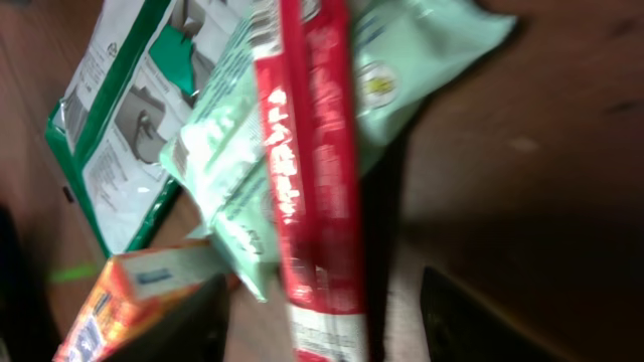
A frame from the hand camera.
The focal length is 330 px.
<question>What's the camera's distance to pixel (604,283), in m?</question>
<answer>0.084 metres.</answer>
<question>What's the camera's distance to pixel (223,324), in m?</question>
<answer>0.090 metres.</answer>
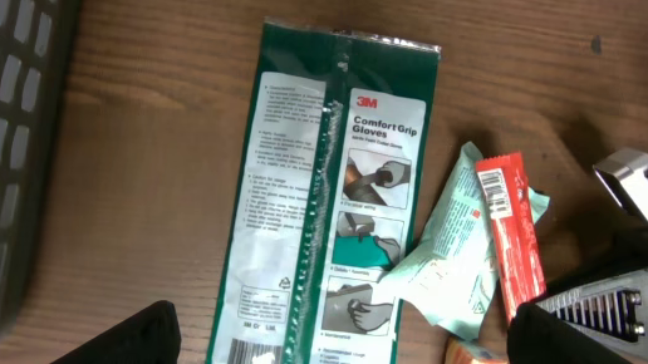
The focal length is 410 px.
<question>What's the camera's distance to pixel (369,123), in m?</question>
<answer>0.303 metres.</answer>
<question>What's the camera's distance to pixel (93,131), in m?</question>
<answer>0.303 metres.</answer>
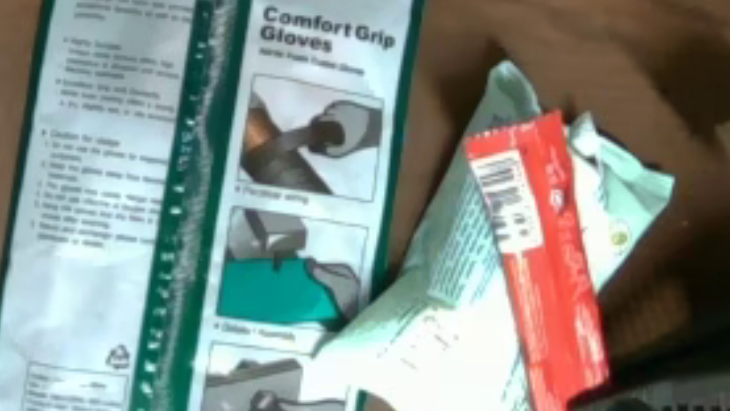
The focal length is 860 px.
<question>What's the camera's distance to pixel (96,375), in m?</question>
<answer>0.280 metres.</answer>
<question>What's the camera's distance to pixel (691,127), in m?</question>
<answer>0.350 metres.</answer>
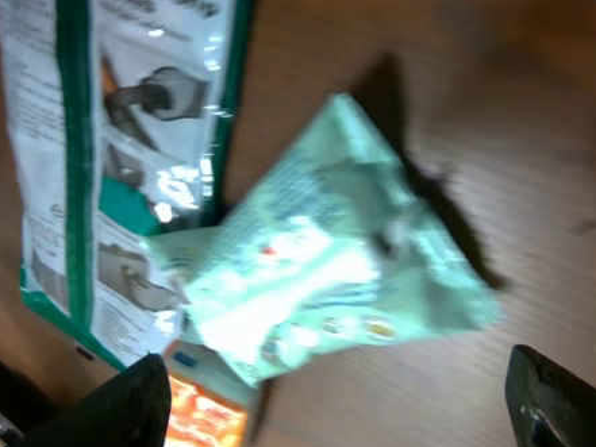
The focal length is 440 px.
<question>What's the camera's distance to pixel (589,84), in m?</question>
<answer>0.102 metres.</answer>
<question>What's the camera's distance to pixel (388,335), in m?</question>
<answer>0.135 metres.</answer>
